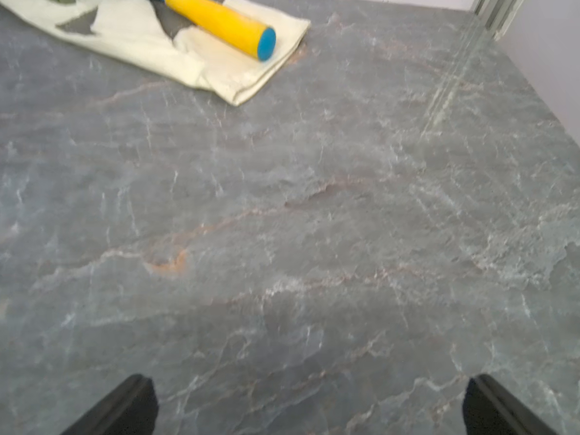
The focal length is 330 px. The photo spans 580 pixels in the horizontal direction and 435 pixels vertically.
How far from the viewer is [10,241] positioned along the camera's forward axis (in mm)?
167

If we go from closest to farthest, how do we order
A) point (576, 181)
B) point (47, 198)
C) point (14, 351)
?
point (14, 351) < point (47, 198) < point (576, 181)

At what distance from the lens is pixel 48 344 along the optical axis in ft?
0.47

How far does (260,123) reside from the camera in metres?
0.23

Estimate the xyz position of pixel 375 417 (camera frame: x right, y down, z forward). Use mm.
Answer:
(37, 79, 138)

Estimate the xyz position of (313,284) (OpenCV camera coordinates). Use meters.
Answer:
(0.012, 0.032, 0.170)

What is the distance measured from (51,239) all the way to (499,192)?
271 mm

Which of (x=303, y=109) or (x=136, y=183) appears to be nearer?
(x=136, y=183)

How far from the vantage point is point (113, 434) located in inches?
3.24

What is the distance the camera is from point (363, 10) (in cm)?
35.9

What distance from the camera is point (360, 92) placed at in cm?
26.9

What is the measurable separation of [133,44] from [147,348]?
0.21 metres

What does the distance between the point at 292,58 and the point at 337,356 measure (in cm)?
23.3

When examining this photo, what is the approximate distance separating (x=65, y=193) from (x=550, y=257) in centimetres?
28.7

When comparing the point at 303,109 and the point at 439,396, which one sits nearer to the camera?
the point at 439,396

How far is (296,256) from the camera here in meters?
0.18

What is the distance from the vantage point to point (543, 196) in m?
0.23

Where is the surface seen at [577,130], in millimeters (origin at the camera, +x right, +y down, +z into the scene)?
(282, -80, 309)

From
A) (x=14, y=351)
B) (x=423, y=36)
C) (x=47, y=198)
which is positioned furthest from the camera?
(x=423, y=36)

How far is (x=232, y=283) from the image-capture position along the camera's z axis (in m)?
0.17

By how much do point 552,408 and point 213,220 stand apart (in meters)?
0.19

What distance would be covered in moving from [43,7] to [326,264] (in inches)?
11.71

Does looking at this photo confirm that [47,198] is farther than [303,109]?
No
